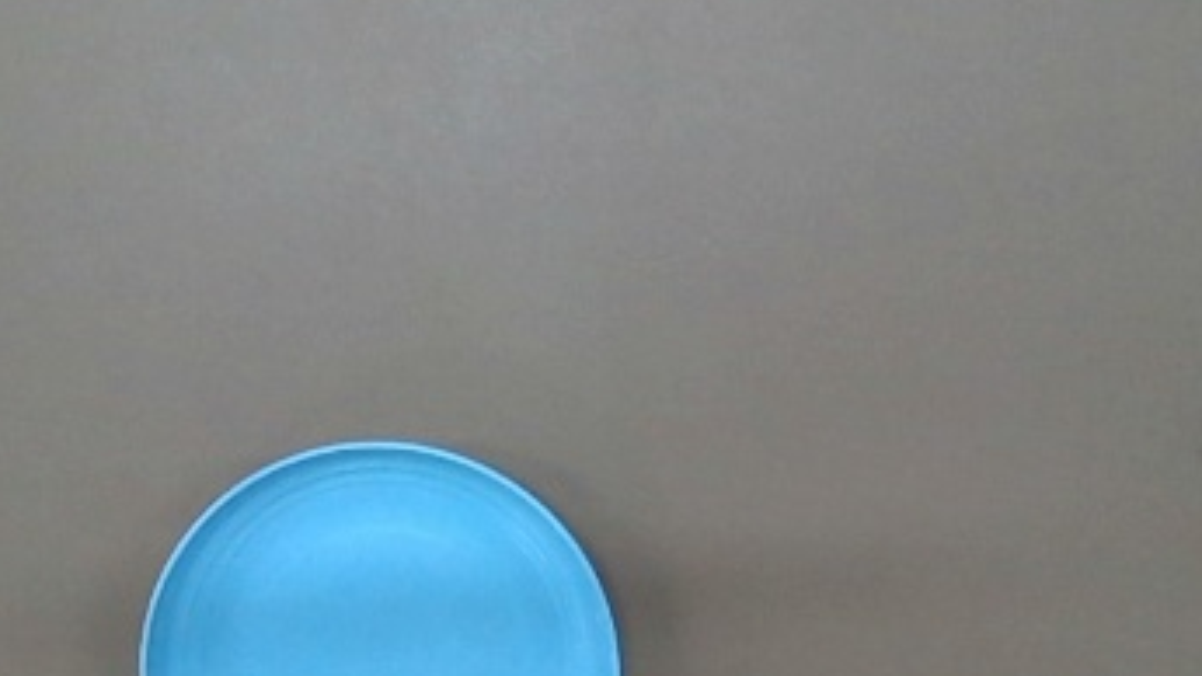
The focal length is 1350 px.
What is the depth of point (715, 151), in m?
0.556
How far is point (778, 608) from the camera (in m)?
0.577
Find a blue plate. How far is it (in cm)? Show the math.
Location: (381, 635)
Endpoints: (144, 674), (618, 674)
Size in the image = 618 - 144 = 474 px
True size: about 19.7 cm
Depth = focal length * true size / size in the image = 1350 * 19.7 / 474 = 56.1 cm
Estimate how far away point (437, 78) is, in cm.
55.3
